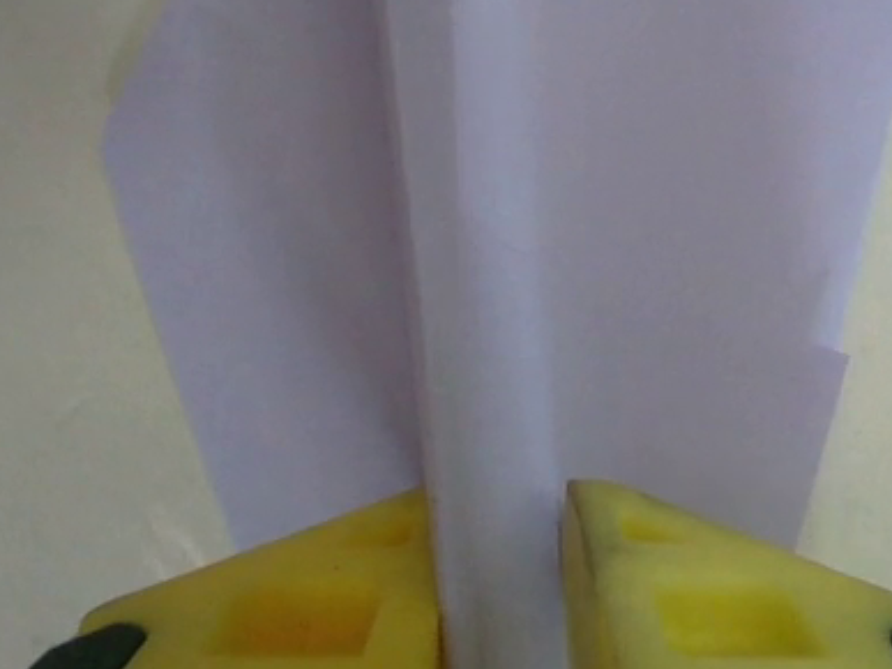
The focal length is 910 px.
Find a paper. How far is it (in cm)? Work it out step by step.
Position in the image: (499, 128)
Opposite edges: (136, 71), (861, 233)
Apparent span = √((861 - 136)² + (233 - 71)²) = 743 px
Physical span ≈ 9.7 cm
Depth = focal length × physical span / apparent span = 910 × 9.7 / 743 = 11.9 cm
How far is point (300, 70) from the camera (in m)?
0.119
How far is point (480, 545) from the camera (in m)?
0.094
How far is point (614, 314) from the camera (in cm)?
10.1
